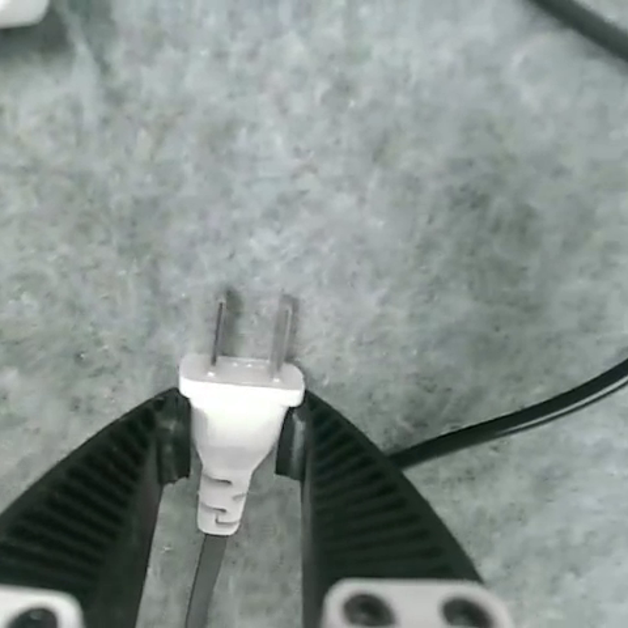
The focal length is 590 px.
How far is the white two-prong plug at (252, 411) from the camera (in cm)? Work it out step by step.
Actual size ≈ 2.0 cm
Edge pixels: (193, 420), (294, 406)
Apparent size = √((294 - 193)² + (420 - 406)²) = 102 px
Distance = focal length · actual size / apparent size = 590 · 2.0 / 102 = 11.6 cm
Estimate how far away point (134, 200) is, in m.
0.10
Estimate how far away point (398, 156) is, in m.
0.10
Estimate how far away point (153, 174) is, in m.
0.10
